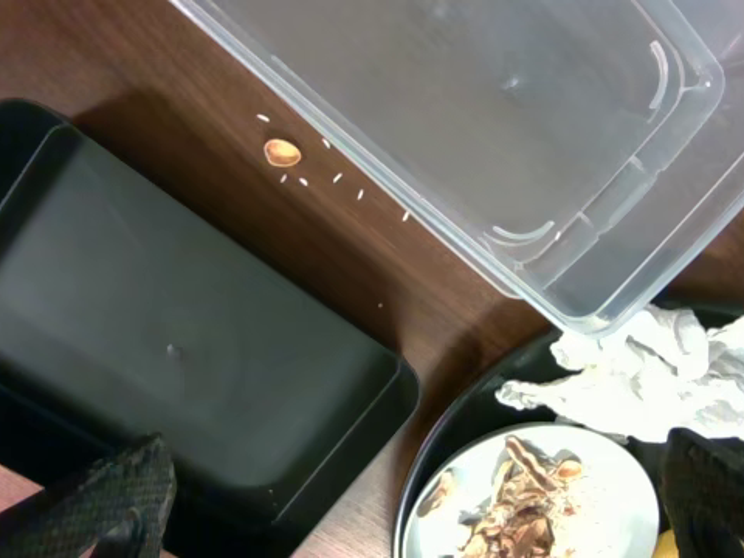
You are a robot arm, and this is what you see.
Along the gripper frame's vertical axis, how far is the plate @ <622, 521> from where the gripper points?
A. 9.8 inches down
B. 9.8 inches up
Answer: A
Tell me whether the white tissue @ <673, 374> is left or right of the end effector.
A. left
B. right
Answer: B
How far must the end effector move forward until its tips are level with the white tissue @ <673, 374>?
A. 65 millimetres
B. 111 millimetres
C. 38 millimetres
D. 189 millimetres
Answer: D
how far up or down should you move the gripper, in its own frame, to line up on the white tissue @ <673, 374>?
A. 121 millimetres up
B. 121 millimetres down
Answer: B
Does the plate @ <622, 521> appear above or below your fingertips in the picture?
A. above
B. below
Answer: B
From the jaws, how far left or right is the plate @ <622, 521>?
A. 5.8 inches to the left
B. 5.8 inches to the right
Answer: B
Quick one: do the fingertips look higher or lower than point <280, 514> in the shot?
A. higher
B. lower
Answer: A
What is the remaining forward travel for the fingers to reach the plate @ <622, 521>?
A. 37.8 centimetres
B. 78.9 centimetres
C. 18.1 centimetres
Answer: C
